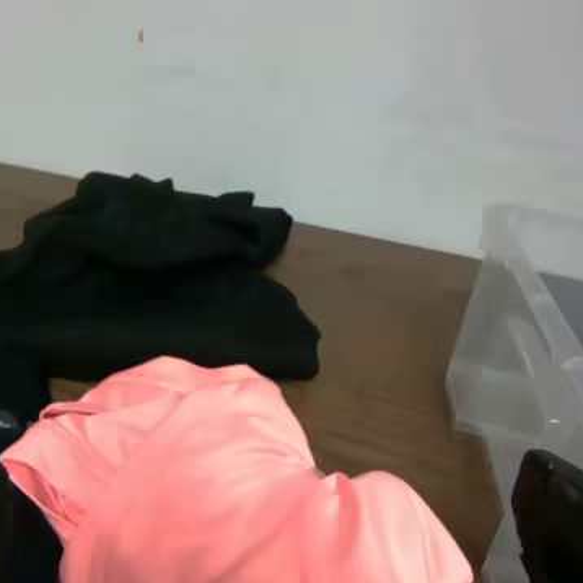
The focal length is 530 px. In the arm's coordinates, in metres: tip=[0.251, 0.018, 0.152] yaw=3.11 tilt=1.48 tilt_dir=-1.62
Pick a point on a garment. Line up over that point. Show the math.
Garment: pixel (166, 473)
Going straight down, the gripper lands: below the image
Error right in the image: about -0.016 m
Error up in the image: about 0.100 m
Image right, in the arm's axes = (cos(yaw), sin(yaw)) = (cos(3.11), sin(3.11)) = (-1.000, 0.032)
Image up, in the arm's axes = (-sin(yaw), cos(yaw)) = (-0.032, -1.000)
Move = error right * image right + error up * image up = -0.016 * (-1.000, 0.032) + 0.100 * (-0.032, -1.000) = (0.013, -0.101) m
Goal = tip + move = (0.251, 0.018) + (0.013, -0.101) = (0.264, -0.083) m
Length of the move = sqrt(0.013^2 + (-0.101)^2) = 0.102 m
Lined up to begin with (within 0.02 m)? 0.102 >= 0.02, so no
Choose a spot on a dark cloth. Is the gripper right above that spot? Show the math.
Dark cloth: pixel (129, 284)
Going straight down, the gripper lands: below the image
Error right in the image: about -0.064 m
Error up in the image: about 0.252 m
Image right, in the arm's axes = (cos(yaw), sin(yaw)) = (cos(3.11), sin(3.11)) = (-1.000, 0.032)
Image up, in the arm's axes = (-sin(yaw), cos(yaw)) = (-0.032, -1.000)
Move = error right * image right + error up * image up = -0.064 * (-1.000, 0.032) + 0.252 * (-0.032, -1.000) = (0.056, -0.254) m
Goal = tip + move = (0.251, 0.018) + (0.056, -0.254) = (0.307, -0.236) m
Length of the move = sqrt(0.056^2 + (-0.254)^2) = 0.260 m
Lined up (within 0.02 m)? 0.260 >= 0.02, so no
